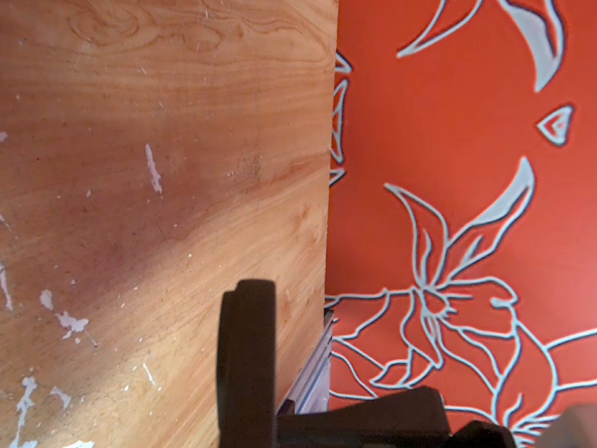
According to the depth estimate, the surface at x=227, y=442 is 2.7 in from the camera.
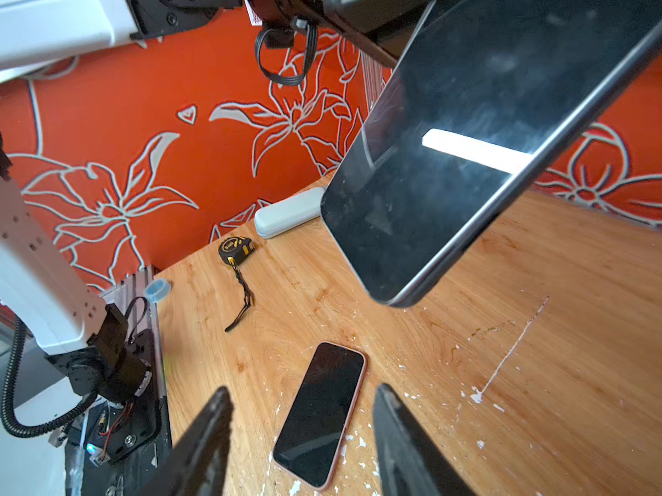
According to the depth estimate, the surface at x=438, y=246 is 5.0 in from the camera.
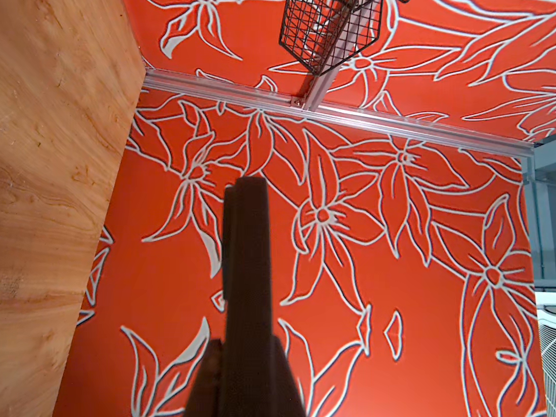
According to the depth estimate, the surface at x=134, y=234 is 28.5 in from the camera.
